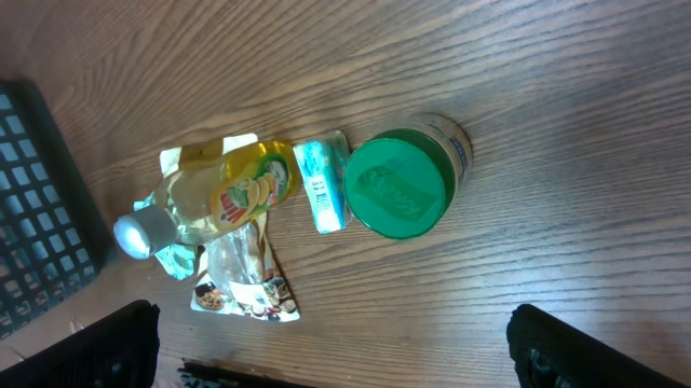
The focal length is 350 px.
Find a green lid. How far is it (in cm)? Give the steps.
Position in the image: (400, 181)
Opposite edges: (361, 221), (438, 144)
Span in pixels = √((438 - 361)² + (221 - 144)²) = 109 px
Physical span ≈ 6.8 cm
Distance from the camera = focal length × physical span / span in pixels = 350 × 6.8 / 109 = 21.8 cm
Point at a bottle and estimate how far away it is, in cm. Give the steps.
Position in the image: (209, 197)
Opposite edges: (193, 167), (221, 235)
Span in pixels = √((221 - 193)² + (235 - 167)²) = 74 px
Physical span ≈ 5.6 cm
Distance from the camera = focal length × physical span / span in pixels = 350 × 5.6 / 74 = 26.5 cm
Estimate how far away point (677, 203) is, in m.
0.213
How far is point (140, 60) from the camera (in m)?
0.406
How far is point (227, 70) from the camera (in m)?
0.348
